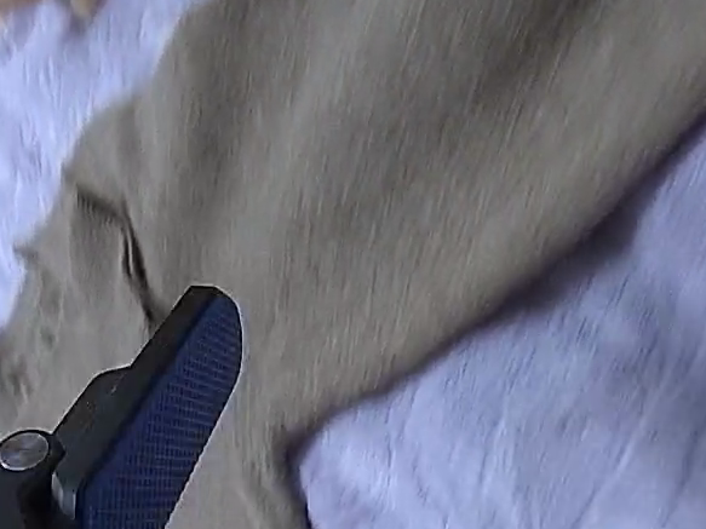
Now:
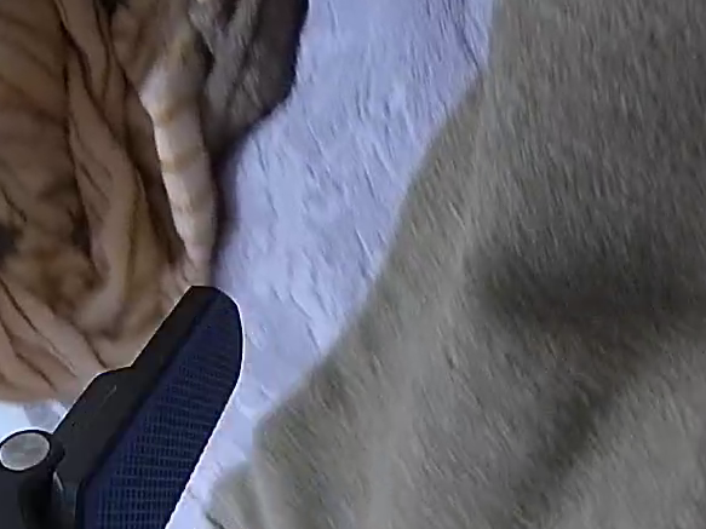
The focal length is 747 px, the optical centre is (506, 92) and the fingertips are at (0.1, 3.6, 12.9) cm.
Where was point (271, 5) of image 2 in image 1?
out of view
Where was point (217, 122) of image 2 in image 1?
out of view
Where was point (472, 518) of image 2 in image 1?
[452, 70]
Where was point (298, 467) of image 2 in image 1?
[215, 68]
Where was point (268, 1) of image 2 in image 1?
out of view
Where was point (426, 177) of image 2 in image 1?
out of view
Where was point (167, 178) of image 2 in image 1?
out of view
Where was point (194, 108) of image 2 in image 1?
out of view
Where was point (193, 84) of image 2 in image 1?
out of view
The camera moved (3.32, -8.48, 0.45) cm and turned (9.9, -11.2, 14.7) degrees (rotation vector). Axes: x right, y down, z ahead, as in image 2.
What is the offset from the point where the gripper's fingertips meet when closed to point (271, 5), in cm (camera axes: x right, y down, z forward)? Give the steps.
Same point in image 1: out of view, so can't triangulate
Estimated depth ≈ 26.3 cm
Right of the camera ≈ -8.6 cm
Down from the camera ≈ -3.2 cm
From the fingertips = (right, down, depth) - fingertips = (-8.6, -3.2, 26.3) - (0.1, 3.6, 12.9) = (-8.7, -6.8, 13.4) cm
Between the fingers? no
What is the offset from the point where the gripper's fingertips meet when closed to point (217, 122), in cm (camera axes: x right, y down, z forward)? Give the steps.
Same point in image 1: out of view, so can't triangulate
Estimated depth ≈ 28.0 cm
Right of the camera ≈ -11.5 cm
Down from the camera ≈ 1.2 cm
From the fingertips = (right, down, depth) - fingertips = (-11.5, 1.2, 28.0) - (0.1, 3.6, 12.9) = (-11.6, -2.4, 15.1) cm
Between the fingers? no
